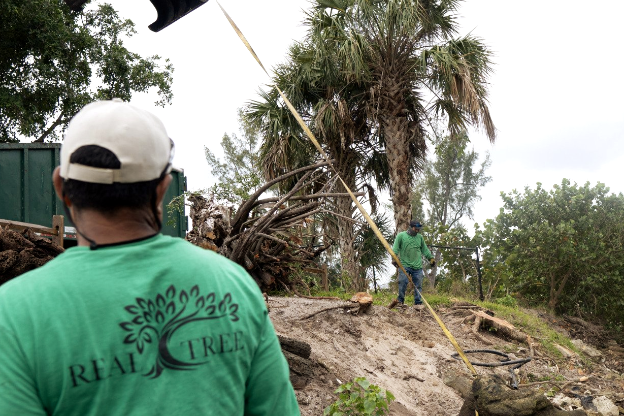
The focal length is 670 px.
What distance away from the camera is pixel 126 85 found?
795 inches

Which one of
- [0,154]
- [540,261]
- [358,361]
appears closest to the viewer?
[358,361]

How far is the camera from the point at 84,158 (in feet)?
4.85

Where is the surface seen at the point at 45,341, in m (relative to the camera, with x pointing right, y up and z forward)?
(-0.51, -0.26, 1.34)

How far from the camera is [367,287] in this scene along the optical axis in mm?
15380

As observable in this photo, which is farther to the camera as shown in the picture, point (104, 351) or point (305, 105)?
point (305, 105)

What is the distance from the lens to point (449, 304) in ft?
46.4

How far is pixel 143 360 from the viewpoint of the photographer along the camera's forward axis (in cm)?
141

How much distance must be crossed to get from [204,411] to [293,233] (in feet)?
22.7

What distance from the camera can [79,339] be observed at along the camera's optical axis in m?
1.36

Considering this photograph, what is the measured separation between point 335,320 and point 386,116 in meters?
7.01

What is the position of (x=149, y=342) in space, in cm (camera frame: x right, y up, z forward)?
(-34, -28, 142)

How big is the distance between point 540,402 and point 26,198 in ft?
32.0

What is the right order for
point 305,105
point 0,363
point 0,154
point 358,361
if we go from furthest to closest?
point 305,105, point 0,154, point 358,361, point 0,363

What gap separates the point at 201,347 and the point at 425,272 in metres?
16.1

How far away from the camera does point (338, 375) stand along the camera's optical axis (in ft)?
23.8

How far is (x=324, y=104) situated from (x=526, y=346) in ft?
22.6

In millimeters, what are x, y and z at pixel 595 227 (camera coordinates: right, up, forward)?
(10502, -710, 23814)

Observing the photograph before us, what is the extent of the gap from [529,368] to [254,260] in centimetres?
623

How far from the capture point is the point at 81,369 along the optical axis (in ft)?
4.45

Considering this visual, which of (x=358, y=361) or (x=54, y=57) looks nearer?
(x=358, y=361)

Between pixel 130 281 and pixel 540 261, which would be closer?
pixel 130 281

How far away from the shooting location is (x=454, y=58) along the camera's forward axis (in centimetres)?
1494
